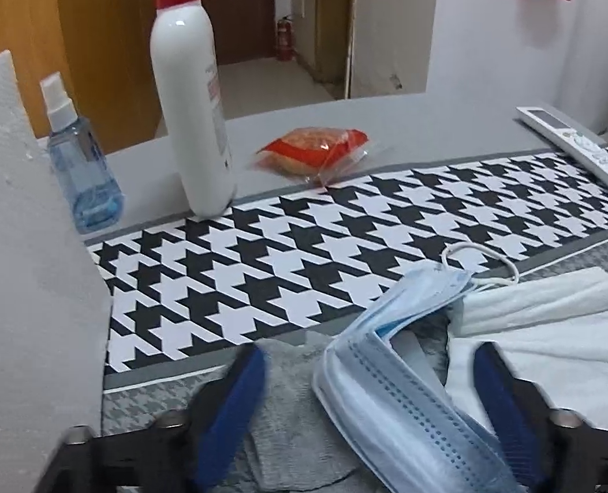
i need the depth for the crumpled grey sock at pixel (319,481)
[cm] 11.4 centimeters
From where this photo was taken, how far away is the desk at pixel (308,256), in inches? 8.6 inches
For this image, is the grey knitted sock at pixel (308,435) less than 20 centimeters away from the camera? yes
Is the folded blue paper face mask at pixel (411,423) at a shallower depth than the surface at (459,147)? yes
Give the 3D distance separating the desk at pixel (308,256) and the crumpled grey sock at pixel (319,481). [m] 0.132 meters
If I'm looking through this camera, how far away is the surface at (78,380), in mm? 139 millimeters
